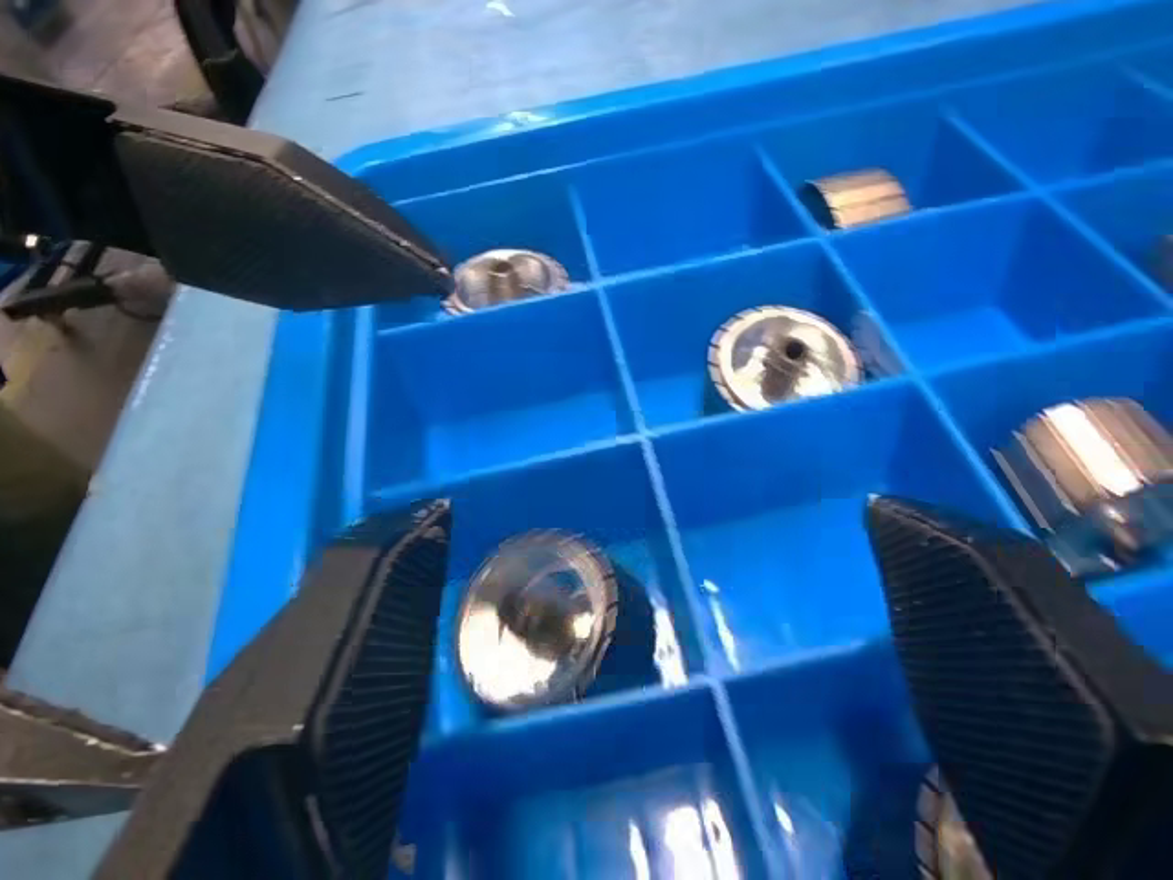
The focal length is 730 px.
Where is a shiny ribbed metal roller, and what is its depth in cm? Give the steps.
Location: (1085, 466)
Edges: (1057, 406), (1147, 551)
Apparent span = √((1147 − 1057)² + (551 − 406)²) = 171 px
Actual span ≈ 3.1 cm
Depth = focal length × actual span / apparent span = 730 × 3.1 / 171 = 13.2 cm
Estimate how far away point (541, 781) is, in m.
0.125
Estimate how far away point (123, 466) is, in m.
0.226
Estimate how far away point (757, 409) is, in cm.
14.3
